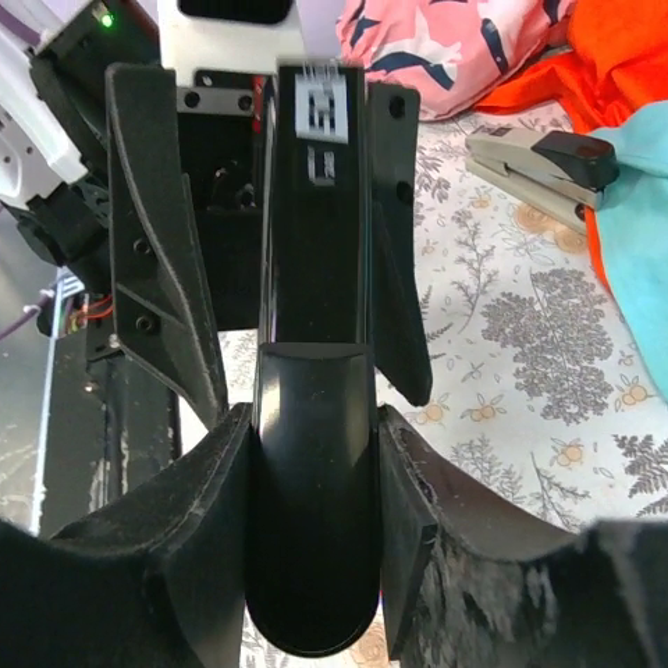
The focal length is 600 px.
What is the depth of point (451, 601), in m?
0.06
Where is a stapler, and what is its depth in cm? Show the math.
Position in the image: (553, 167)
Edge pixels: (519, 198), (556, 131)
Span in pixels = √((556 - 519)² + (198 - 131)²) = 77 px
Physical span ≈ 6.4 cm
Distance = focal length · physical span / span in pixels = 600 · 6.4 / 77 = 49.9 cm
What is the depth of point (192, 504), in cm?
8.2
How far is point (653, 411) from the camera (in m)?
0.38
